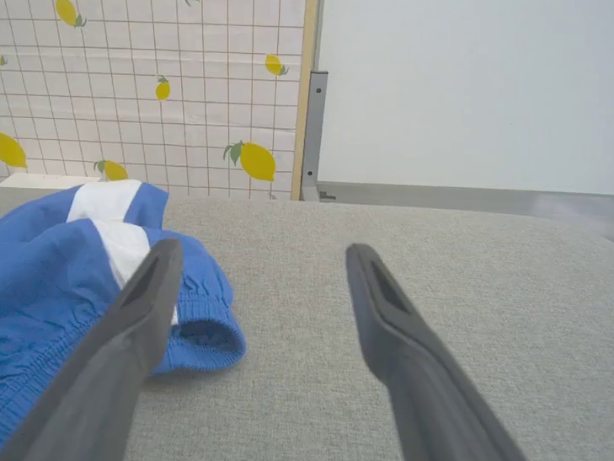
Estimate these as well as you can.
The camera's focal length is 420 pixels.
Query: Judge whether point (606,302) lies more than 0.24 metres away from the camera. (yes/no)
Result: yes
